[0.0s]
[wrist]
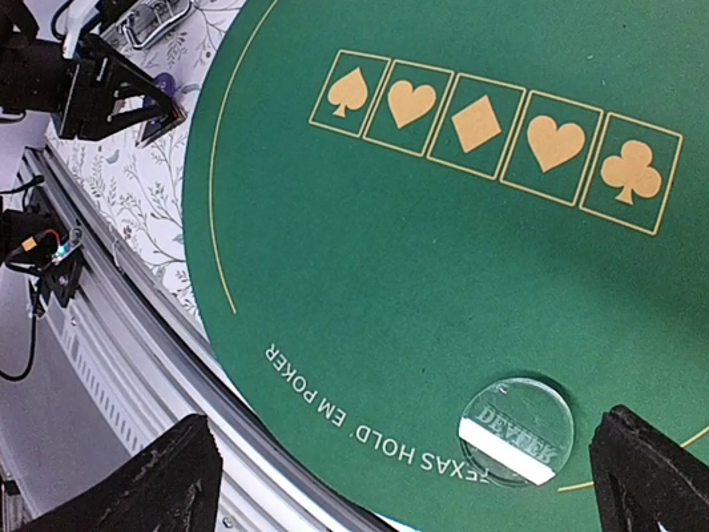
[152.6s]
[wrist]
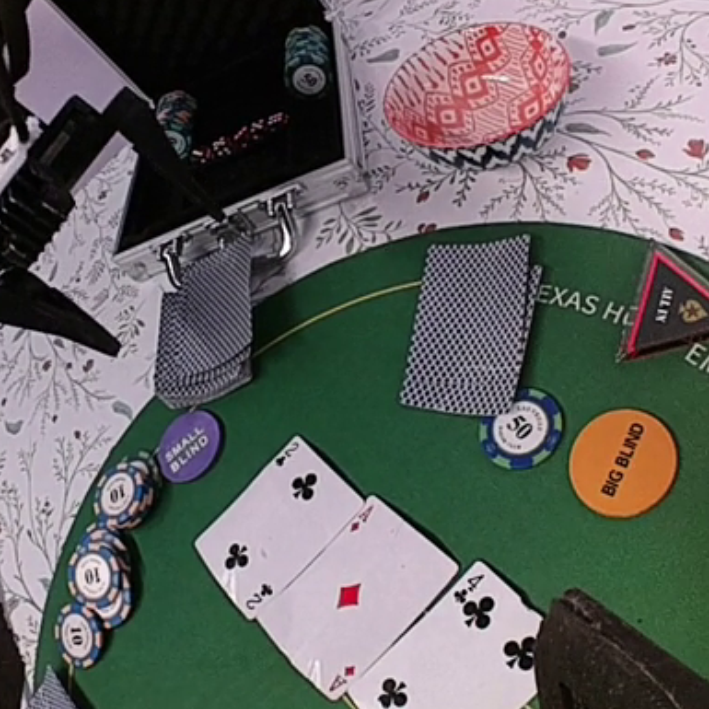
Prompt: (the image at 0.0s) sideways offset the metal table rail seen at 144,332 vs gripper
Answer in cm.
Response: 22 left

